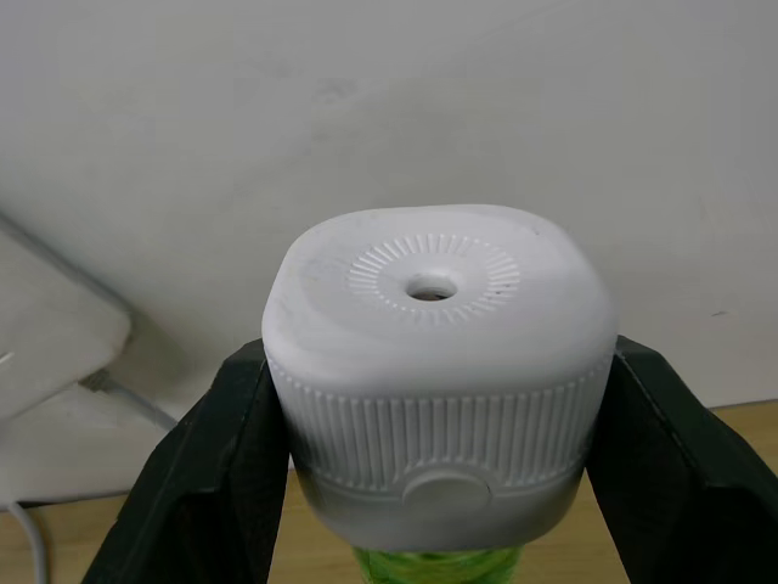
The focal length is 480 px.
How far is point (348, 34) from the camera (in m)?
0.145
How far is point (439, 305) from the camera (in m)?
0.073
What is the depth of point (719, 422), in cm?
6.3
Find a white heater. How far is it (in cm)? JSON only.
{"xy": [438, 364], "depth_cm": 6.2}
